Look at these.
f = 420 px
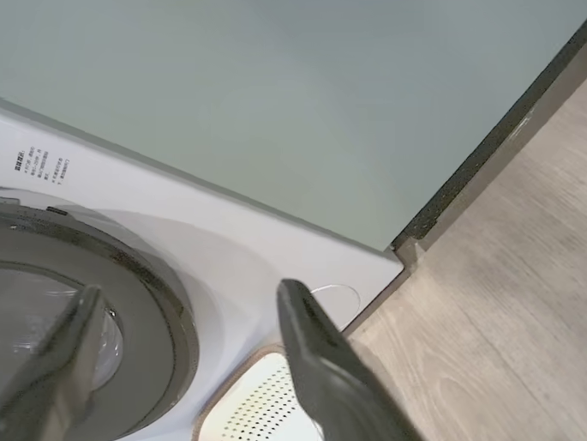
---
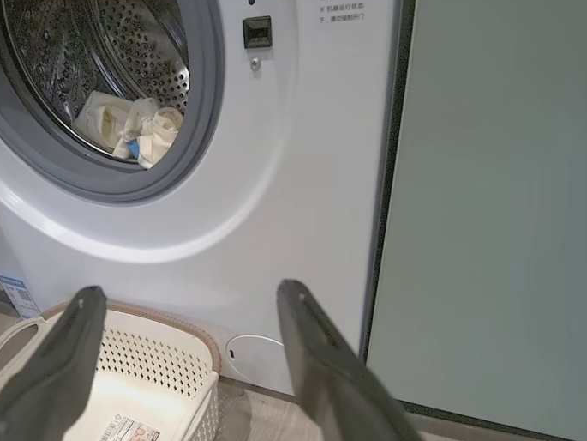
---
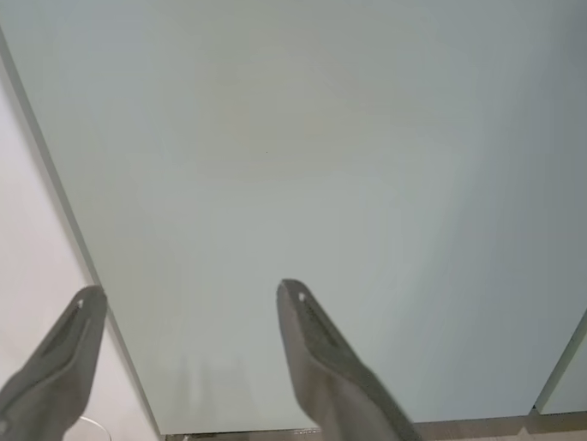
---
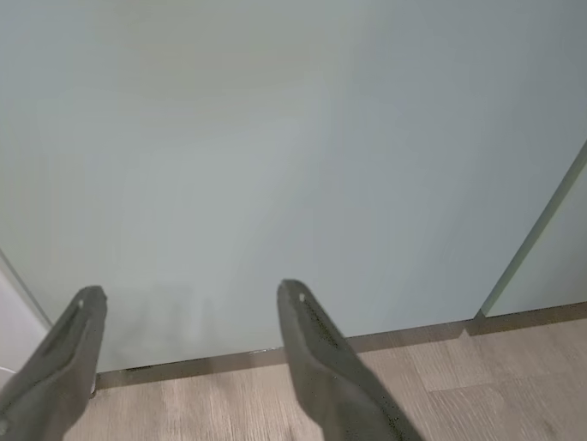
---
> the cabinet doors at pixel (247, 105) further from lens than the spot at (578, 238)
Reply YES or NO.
NO.
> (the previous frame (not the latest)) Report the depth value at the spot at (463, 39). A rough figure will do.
0.27 metres.
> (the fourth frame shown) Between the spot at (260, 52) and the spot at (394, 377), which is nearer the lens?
The spot at (260, 52).
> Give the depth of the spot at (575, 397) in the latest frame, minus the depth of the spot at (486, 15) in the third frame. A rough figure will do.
0.27 metres.
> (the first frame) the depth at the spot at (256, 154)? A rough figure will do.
0.44 metres.
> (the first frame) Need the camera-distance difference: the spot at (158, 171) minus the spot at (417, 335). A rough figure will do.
-0.20 metres.
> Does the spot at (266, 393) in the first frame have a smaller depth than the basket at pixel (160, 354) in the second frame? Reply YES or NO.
NO.
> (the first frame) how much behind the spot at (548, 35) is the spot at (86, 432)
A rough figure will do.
0.09 metres.
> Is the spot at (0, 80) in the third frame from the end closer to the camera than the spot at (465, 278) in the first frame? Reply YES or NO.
YES.
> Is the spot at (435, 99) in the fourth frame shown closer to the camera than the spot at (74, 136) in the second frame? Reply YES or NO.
YES.
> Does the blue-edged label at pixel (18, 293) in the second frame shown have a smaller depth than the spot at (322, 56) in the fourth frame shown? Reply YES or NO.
NO.
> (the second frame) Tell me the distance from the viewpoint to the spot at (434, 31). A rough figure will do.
0.29 metres.
